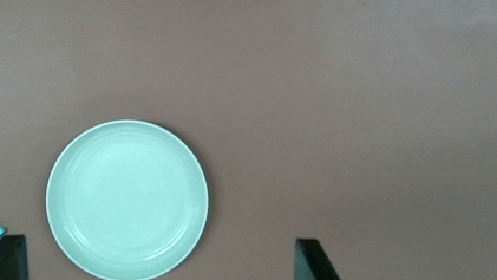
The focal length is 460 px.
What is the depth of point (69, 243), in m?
0.563
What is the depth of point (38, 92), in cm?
58.7
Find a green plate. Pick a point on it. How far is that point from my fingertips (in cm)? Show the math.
Where the fingertips would meet: pixel (165, 248), depth ≈ 16.4 cm
Green plate: pixel (126, 200), depth ≈ 57.9 cm
Forward = object depth − fingertip depth = 57.9 − 16.4 = 41.5 cm
Right of the fingertips ≈ -7.6 cm
Down from the fingertips ≈ 9.0 cm
Total distance = √(forward² + right² + down²) = √(41.5² + (-7.6)² + 9.0²) = 43.1 cm
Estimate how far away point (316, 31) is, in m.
0.586
